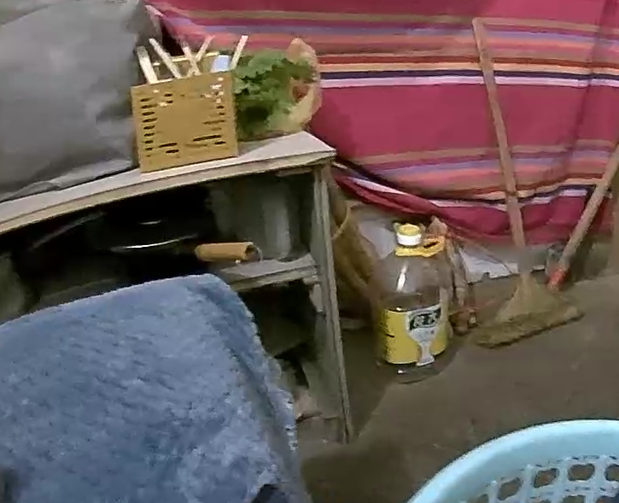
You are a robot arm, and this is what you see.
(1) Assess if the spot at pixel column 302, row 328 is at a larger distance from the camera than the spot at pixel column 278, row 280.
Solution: yes
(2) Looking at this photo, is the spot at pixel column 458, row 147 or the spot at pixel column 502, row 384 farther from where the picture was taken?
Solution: the spot at pixel column 458, row 147
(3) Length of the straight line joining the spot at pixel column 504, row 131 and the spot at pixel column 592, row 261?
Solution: 552 millimeters
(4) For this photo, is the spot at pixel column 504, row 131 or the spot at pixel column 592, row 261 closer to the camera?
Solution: the spot at pixel column 504, row 131
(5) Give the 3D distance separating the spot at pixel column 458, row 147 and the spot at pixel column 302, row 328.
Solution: 594 millimeters
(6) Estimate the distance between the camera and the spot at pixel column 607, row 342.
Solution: 1161 millimeters
